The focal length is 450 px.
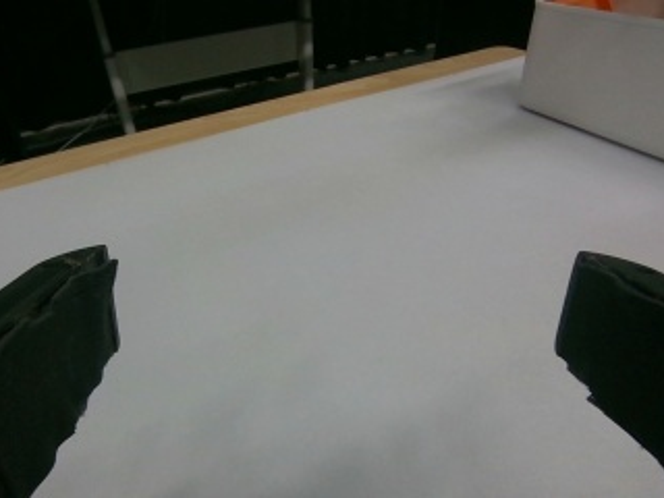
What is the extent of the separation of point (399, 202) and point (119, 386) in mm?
213

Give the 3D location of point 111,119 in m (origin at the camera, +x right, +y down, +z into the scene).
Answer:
(-0.975, -0.573, 1.899)

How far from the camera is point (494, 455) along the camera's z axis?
18.1cm

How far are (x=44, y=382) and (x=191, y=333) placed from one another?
164 millimetres

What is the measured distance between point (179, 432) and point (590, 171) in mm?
342

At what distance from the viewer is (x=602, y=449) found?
186 millimetres

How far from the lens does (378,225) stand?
300 millimetres

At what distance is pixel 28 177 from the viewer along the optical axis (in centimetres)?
37.6

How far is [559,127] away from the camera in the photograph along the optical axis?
421 mm

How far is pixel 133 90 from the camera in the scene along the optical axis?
1.554m

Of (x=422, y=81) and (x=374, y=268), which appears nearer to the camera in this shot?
(x=374, y=268)

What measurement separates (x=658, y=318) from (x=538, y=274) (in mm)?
202

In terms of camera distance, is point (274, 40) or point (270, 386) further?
point (274, 40)

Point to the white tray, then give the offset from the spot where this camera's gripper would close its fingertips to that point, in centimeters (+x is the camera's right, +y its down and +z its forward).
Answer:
(623, 81), offset (22.4, -13.6, 25.4)

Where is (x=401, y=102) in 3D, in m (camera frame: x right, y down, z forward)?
(0.070, -0.150, 0.468)

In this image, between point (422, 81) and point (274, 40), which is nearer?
point (422, 81)

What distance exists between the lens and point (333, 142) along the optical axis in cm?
39.6

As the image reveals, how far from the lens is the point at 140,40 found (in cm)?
168.2
